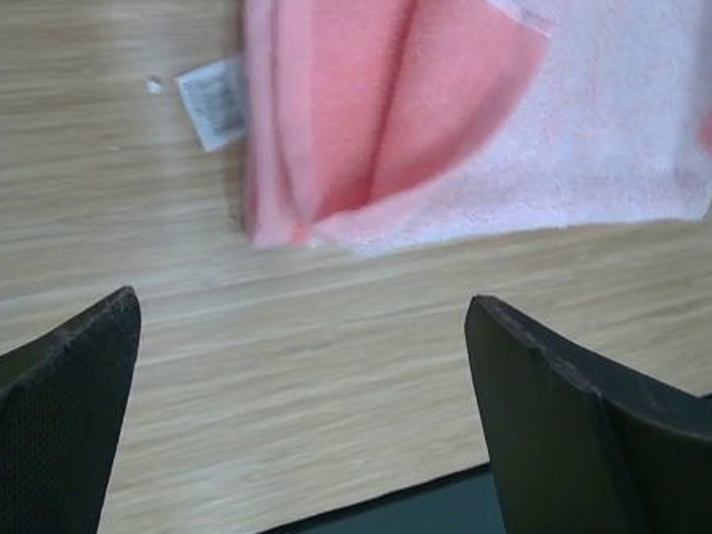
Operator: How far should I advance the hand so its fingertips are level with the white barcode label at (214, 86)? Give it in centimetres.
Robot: 11.9 centimetres.
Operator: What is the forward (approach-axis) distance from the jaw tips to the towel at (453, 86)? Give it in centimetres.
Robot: 12.2 centimetres.
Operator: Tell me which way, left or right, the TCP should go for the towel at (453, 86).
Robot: Right.
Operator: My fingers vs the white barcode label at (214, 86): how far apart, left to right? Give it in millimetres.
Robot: 37 millimetres to the left.
